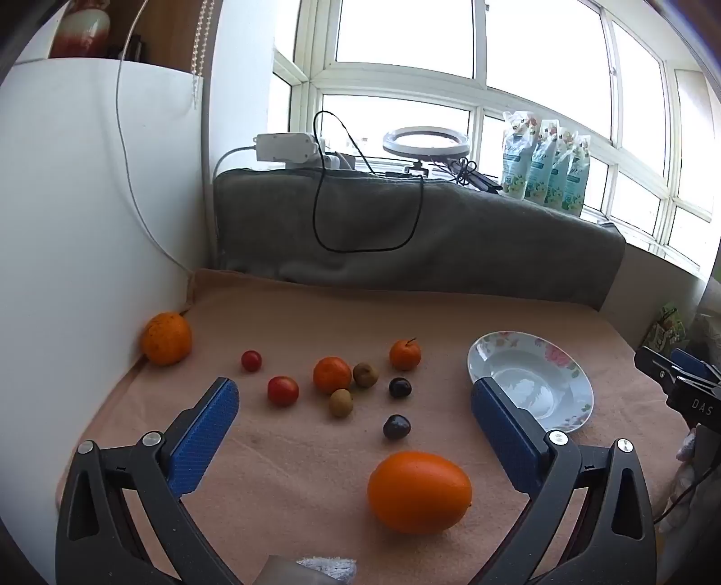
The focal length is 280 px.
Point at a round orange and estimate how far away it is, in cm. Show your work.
Position in the image: (331, 372)
Edge pixels: (313, 380), (350, 368)
Size in the image = √((350 − 313)² + (380 − 368)²) = 39 px
Real size ≈ 4.1 cm
Distance = focal length × real size / size in the image = 280 × 4.1 / 39 = 29.4 cm
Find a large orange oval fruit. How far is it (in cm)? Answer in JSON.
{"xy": [419, 492], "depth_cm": 14.2}
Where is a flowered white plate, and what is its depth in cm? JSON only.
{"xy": [544, 382], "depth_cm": 29.0}
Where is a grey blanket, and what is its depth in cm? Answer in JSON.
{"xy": [472, 242], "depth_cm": 40.3}
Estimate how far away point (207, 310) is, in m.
0.391
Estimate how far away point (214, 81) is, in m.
0.315
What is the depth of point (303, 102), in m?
0.892
